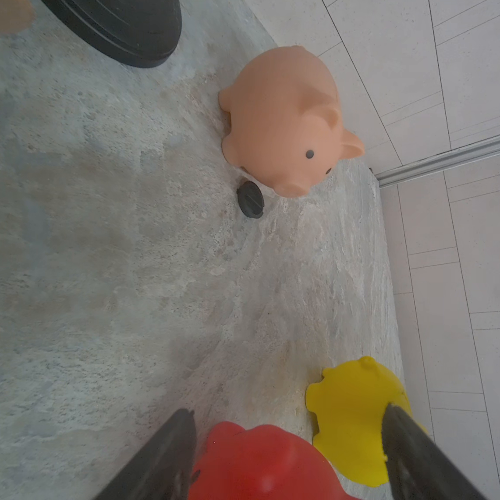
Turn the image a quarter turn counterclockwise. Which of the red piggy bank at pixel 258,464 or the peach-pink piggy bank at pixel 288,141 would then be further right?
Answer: the red piggy bank
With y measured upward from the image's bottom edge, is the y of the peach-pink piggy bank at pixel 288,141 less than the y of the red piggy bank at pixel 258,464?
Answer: no
